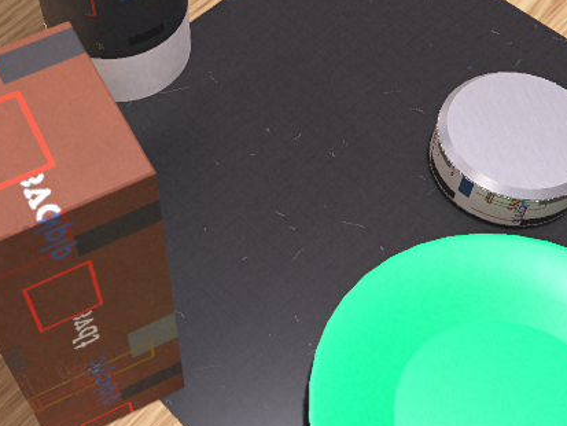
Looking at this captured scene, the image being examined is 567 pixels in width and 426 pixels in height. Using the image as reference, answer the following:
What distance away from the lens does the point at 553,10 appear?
59.9 centimetres

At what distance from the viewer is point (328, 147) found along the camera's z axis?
1.754 feet

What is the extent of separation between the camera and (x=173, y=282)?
0.48m

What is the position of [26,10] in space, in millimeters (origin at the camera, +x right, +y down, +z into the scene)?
(-170, -135, 585)

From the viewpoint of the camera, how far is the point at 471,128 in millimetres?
502

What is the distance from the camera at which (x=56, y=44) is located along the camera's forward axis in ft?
1.04

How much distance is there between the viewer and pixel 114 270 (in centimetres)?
32.7

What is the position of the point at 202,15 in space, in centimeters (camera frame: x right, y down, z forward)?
(-5.2, -12.8, 58.5)

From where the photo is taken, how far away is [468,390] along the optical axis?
0.46 m

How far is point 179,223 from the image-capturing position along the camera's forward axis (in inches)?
19.83

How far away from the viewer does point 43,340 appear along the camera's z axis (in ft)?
1.12

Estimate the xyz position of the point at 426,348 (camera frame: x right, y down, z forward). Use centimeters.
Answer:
(7.0, 6.7, 46.9)
